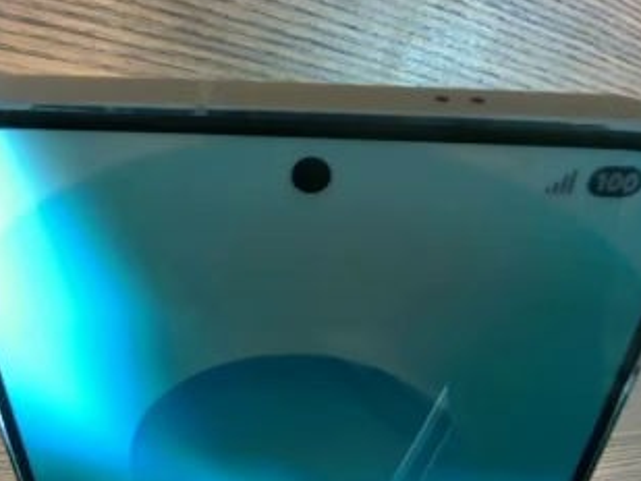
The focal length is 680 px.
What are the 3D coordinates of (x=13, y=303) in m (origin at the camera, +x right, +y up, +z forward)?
(-0.031, -0.006, 0.066)

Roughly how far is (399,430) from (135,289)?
33mm

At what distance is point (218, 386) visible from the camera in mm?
72

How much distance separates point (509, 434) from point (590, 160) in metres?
0.033

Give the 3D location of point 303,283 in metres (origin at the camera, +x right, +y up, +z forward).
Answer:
(-0.002, -0.004, 0.066)

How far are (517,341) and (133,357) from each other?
0.040 meters

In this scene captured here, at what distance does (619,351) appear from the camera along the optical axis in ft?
0.226

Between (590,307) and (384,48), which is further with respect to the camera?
(384,48)

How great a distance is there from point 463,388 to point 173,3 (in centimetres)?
10.5

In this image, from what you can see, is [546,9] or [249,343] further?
[546,9]

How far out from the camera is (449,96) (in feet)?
0.205

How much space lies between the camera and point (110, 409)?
7.2 centimetres

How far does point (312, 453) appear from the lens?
0.076 meters

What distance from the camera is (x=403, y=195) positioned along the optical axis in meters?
0.061

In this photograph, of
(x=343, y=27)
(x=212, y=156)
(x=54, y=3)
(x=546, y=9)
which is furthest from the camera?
(x=546, y=9)

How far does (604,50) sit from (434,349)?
169mm

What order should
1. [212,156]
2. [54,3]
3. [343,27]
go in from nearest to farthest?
[212,156]
[54,3]
[343,27]

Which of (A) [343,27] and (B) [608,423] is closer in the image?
(B) [608,423]

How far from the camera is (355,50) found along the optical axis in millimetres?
166

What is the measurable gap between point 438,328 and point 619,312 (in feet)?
0.058

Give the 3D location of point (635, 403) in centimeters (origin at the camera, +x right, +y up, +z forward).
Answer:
(16.6, -8.6, 35.3)

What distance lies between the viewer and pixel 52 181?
60 millimetres

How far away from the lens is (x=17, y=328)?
6.7 centimetres
